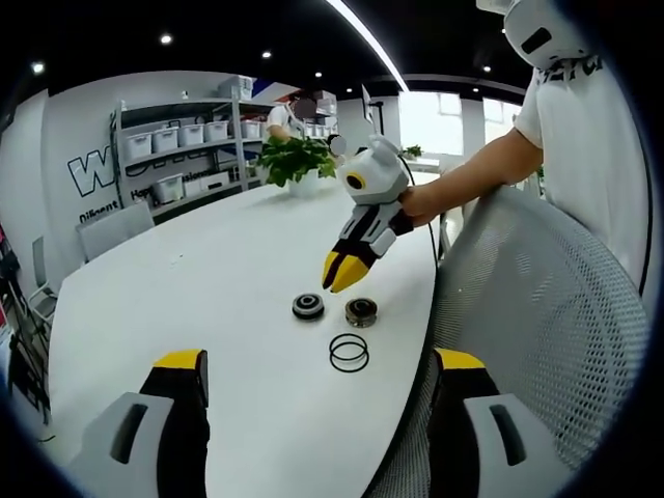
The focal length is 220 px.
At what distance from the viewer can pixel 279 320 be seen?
0.295 meters

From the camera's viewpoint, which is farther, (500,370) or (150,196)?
(150,196)

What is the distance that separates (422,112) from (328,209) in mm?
5181

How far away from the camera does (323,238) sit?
54.2 centimetres

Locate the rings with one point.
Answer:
(349,354)

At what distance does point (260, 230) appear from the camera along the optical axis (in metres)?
0.638

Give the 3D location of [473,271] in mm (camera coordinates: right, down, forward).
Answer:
(210, 27, 269)

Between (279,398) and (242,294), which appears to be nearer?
(279,398)

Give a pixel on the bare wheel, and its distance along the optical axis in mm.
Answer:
(360, 312), 269 mm

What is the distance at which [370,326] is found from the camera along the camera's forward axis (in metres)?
0.271

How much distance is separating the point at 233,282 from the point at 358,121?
19.009 feet

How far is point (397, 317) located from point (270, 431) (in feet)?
0.695

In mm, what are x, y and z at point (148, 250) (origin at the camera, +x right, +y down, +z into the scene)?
(-652, -8, 600)

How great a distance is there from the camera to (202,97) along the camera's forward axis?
6.912 ft

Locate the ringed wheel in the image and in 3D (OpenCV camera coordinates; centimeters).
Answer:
(307, 305), at (-2.9, 7.1, 28.9)

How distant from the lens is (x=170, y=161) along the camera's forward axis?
1.983 metres

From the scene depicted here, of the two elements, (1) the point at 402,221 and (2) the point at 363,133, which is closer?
(1) the point at 402,221

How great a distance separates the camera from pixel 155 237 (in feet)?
2.396

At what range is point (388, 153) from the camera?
24.0 centimetres

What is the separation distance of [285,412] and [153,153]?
2.411 m
